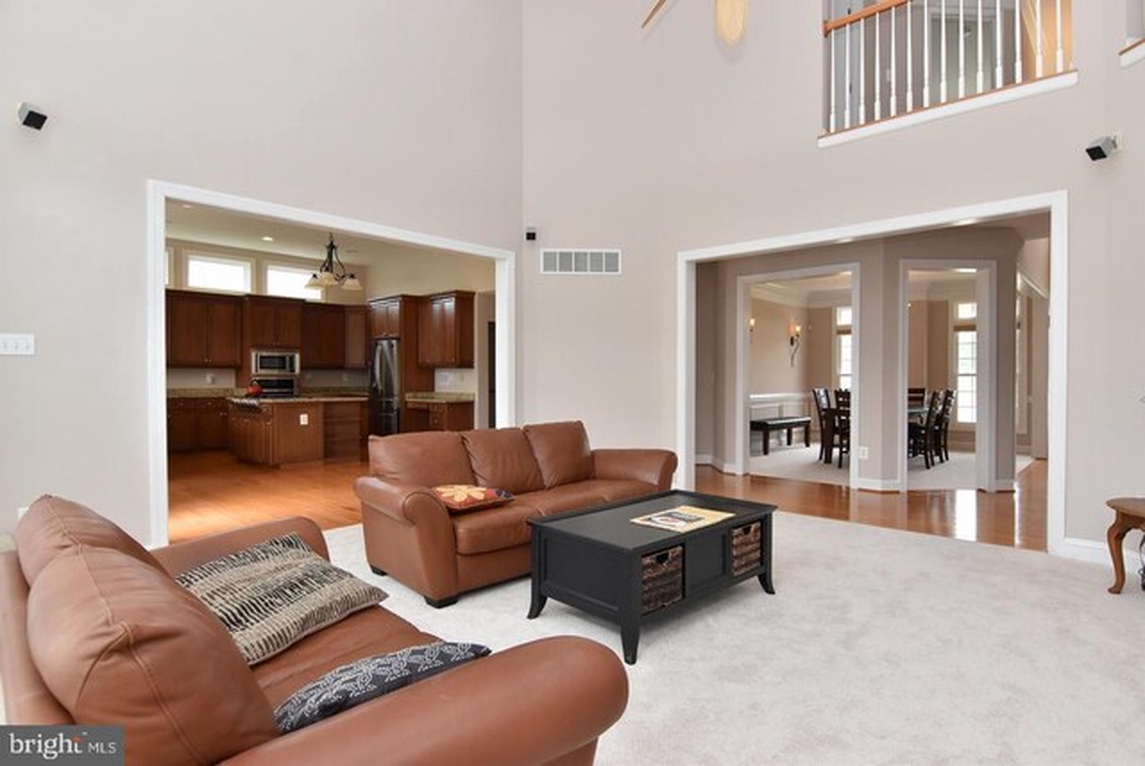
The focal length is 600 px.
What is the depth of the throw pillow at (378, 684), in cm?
111.4
